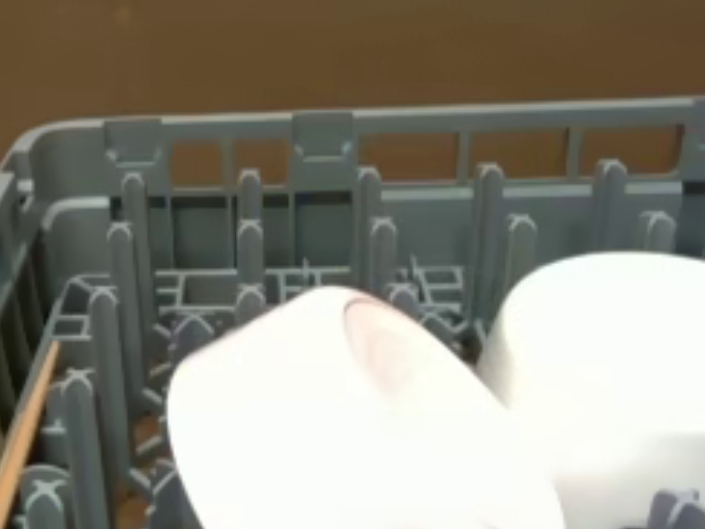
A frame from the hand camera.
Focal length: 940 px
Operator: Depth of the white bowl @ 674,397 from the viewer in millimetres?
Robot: 278
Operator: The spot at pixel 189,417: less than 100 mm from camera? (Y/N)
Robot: N
